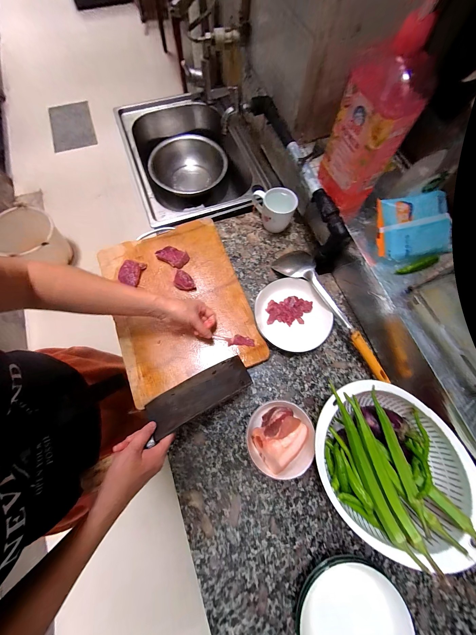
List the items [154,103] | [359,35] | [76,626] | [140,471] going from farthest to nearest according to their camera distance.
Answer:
1. [76,626]
2. [154,103]
3. [359,35]
4. [140,471]

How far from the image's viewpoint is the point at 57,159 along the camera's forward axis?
1.544m

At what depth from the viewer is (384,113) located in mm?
324

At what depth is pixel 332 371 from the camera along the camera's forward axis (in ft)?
1.661

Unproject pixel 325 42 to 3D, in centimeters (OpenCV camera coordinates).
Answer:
(14.6, -46.0, 38.3)

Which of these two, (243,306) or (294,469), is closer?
(294,469)

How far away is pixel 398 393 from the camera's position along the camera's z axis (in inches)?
15.89

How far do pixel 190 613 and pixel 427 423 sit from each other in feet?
4.544

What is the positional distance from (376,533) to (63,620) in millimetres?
1705

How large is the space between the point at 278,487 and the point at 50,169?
2160 mm

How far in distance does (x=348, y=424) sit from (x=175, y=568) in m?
1.487

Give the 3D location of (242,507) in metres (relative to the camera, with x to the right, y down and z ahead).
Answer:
(0.009, 0.353, 0.425)

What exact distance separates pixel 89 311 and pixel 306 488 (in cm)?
50.8

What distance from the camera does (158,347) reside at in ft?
1.619

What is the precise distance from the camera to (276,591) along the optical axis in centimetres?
39.1

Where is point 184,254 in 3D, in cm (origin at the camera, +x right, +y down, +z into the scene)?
(-12.8, -15.1, 54.7)

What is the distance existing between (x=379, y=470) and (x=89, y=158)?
2.178 meters

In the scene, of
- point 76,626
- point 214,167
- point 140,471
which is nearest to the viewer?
point 140,471

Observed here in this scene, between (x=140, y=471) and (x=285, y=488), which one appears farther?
(x=285, y=488)

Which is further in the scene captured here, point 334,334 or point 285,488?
point 334,334

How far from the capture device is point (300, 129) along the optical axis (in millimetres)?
515

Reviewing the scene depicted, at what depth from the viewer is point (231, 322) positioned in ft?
1.692

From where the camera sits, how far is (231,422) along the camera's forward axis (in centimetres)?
47.1
